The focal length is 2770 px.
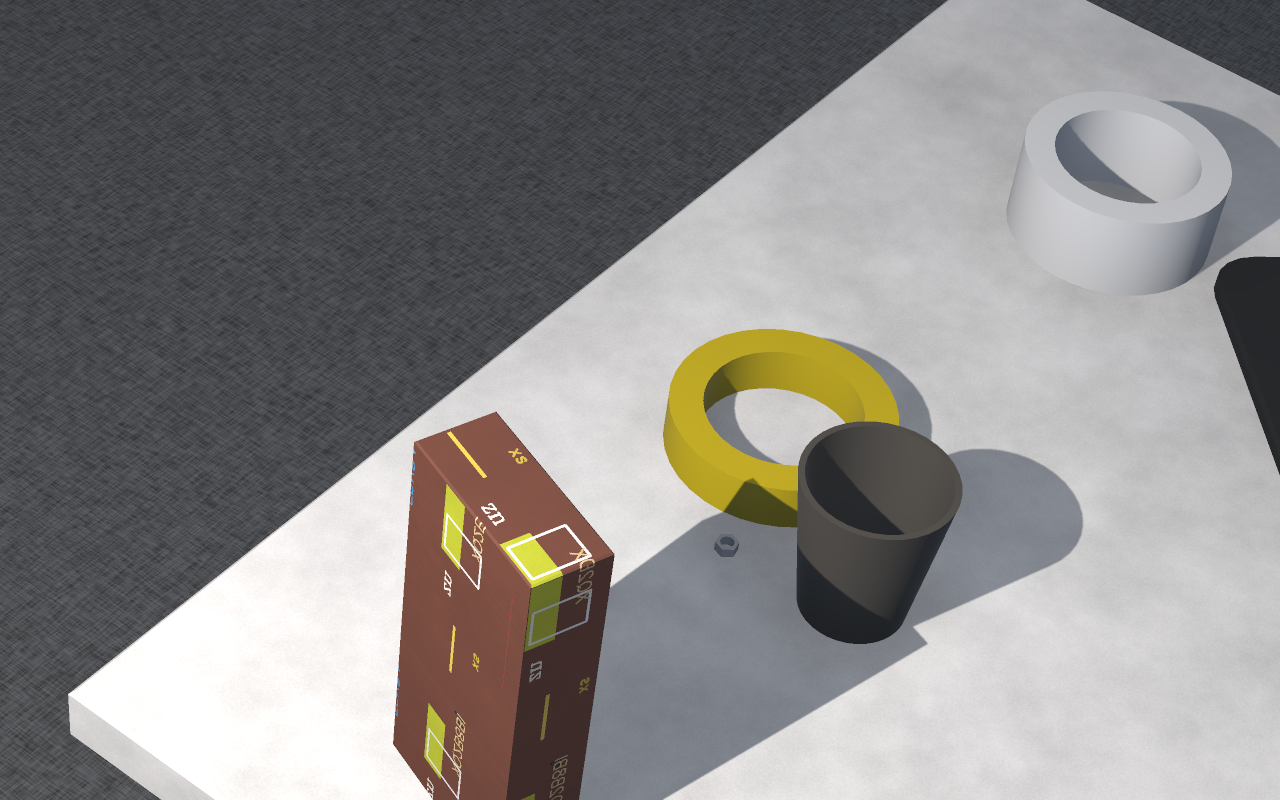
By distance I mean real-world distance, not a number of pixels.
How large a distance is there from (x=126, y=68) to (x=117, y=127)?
0.096 meters

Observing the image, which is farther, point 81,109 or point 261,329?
point 81,109

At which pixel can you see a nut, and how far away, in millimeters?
[728,541], 1256 millimeters

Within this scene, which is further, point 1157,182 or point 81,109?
point 81,109

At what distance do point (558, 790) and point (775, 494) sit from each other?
0.222m

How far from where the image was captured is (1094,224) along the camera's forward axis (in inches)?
54.62

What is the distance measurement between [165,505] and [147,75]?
606 mm

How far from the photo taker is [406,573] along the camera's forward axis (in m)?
1.080

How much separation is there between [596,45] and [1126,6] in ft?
2.007

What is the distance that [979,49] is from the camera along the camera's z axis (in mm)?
1555

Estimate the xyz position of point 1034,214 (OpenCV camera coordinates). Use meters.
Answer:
(0.201, -0.094, 1.413)

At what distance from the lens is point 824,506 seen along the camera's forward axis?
1227mm

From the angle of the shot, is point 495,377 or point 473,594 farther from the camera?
point 495,377

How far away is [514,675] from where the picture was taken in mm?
1022

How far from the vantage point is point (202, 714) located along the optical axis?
3.789 ft

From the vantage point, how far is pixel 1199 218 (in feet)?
4.566

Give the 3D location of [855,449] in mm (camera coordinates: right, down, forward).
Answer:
(94, 22, 1216)

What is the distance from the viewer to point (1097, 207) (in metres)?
1.386
